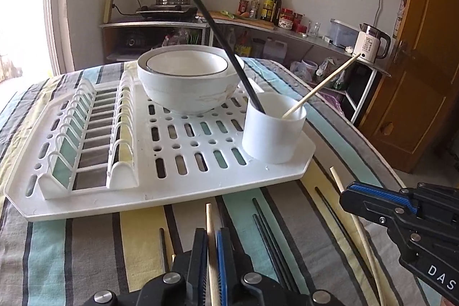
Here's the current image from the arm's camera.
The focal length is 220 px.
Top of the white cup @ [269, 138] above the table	7 centimeters.
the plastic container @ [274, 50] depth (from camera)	130 centimeters.
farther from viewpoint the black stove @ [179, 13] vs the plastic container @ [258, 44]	The plastic container.
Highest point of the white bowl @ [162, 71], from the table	8 centimeters.
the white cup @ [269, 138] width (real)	6 centimeters.
